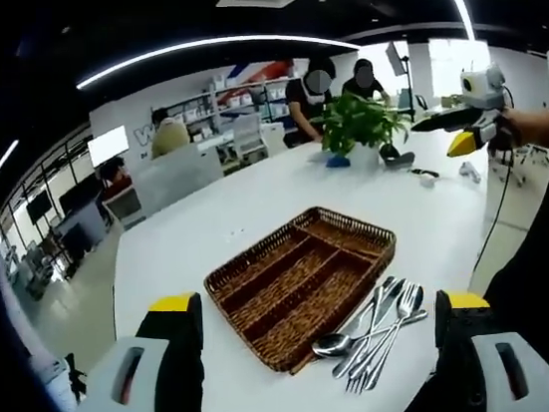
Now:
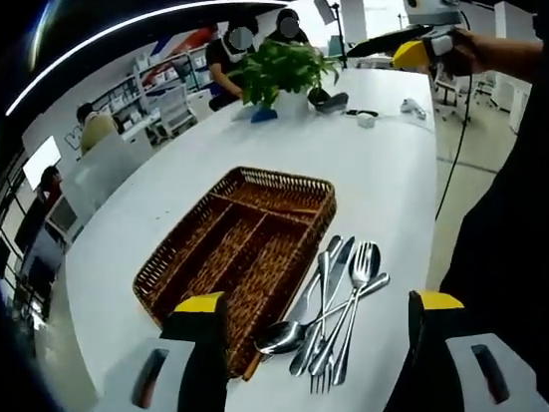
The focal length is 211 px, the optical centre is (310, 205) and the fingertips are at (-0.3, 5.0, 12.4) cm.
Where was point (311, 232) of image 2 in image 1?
[373, 270]
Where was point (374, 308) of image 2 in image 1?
[410, 335]
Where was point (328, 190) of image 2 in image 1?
[390, 238]
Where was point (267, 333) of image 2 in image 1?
[323, 340]
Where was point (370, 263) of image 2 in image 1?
[414, 300]
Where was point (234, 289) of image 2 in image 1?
[300, 303]
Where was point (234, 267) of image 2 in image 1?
[304, 286]
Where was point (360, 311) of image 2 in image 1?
[399, 335]
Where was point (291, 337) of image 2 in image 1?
[341, 346]
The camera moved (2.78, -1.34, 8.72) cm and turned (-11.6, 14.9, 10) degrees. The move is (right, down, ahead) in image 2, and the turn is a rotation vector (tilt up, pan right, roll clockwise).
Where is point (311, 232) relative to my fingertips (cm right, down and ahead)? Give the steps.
Same point in image 1: (373, 270)
Lens distortion: too large to triangulate
Depth by eye ~ 30.5 cm
Right of the camera = (x - centre x) * depth / focal length = (311 - 310) * 30.5 / 211 = 0.1 cm
Down from the camera = (y - centre y) * depth / focal length = (232 - 205) * 30.5 / 211 = 3.9 cm
Offset = (right, down, depth) - fingertips = (0.1, 3.9, 30.5) - (-0.3, 5.0, 12.4) = (0.4, -1.1, 18.1) cm
Between the fingers? no
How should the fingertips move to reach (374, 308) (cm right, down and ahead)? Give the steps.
Same point in image 1: (410, 335)
Lens distortion: too large to triangulate
Depth by eye ~ 24.8 cm
Right of the camera ~ 8.4 cm
Down from the camera ~ 13.7 cm
Offset = (right, down, depth) - fingertips = (8.4, 13.7, 24.8) - (-0.3, 5.0, 12.4) = (8.7, 8.7, 12.4) cm
Between the fingers? no
